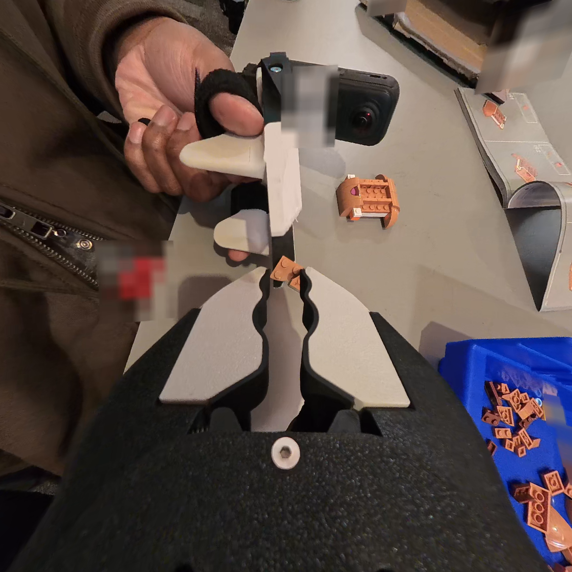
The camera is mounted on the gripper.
nearer the camera? the small orange build located at (367, 199) or the surface at (266, 287)
The surface at (266, 287).
Out of the tabletop located at (402, 278) and the open booklet located at (526, 148), which is closer in?
The tabletop.
What's the range from the camera to the surface at (387, 229) (centimeters)? Roughly is fine. Write numbers in words.
Twenty-six centimetres.
Which lies at a shorter distance from the camera: the surface at (387, 332) or the surface at (252, 27)?
The surface at (387, 332).
Seen from the camera, which is farther off, the surface at (260, 185) or the surface at (182, 354)?
The surface at (260, 185).
Can you estimate how far the tabletop located at (402, 278) is from the surface at (182, 354) (centimeters)? Roughly is fine. Write numbers in words.
Twenty-four centimetres.
Depth to the surface at (417, 314), please. Answer in centimeters. Roughly is fine. Write numbers in words.
Twenty-four centimetres.
